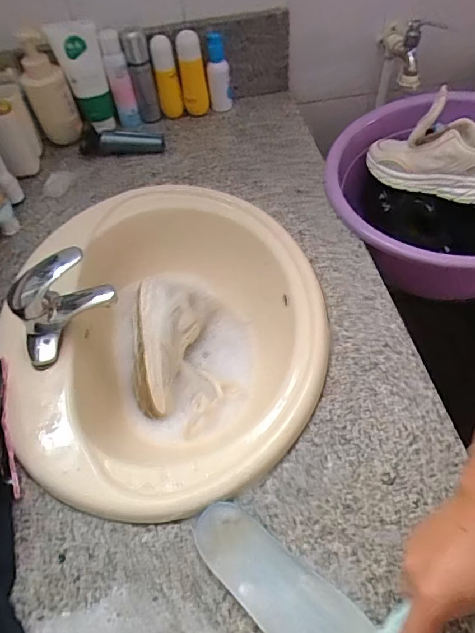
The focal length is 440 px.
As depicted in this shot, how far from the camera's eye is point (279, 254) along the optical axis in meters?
0.71

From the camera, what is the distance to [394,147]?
82.1 cm

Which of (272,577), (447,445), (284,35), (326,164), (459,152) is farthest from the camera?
(284,35)

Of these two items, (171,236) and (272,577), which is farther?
(171,236)

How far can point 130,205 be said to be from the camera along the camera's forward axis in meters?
0.76

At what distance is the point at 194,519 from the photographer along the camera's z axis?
47.9 centimetres

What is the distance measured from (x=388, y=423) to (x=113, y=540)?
33.4 centimetres

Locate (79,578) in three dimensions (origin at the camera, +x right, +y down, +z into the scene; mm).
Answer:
(-162, 268, 454)

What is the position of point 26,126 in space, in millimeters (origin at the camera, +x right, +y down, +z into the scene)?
(-395, -355, 830)

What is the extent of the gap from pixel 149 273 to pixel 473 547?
0.60 metres

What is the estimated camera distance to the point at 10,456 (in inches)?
20.63

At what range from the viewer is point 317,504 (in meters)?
0.48

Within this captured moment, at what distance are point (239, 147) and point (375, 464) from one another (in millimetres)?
634

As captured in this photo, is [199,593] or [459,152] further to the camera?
[459,152]

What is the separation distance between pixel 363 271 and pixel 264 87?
1.850 feet

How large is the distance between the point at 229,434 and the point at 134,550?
21.2 cm

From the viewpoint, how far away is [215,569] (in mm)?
441

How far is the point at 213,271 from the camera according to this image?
0.77 meters

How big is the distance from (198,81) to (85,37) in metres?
0.22

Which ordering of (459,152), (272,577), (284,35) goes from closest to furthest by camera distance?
(272,577), (459,152), (284,35)

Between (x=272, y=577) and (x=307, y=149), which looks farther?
(x=307, y=149)

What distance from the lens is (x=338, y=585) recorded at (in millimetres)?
435

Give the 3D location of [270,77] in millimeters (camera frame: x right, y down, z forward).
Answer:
(74, -528, 981)
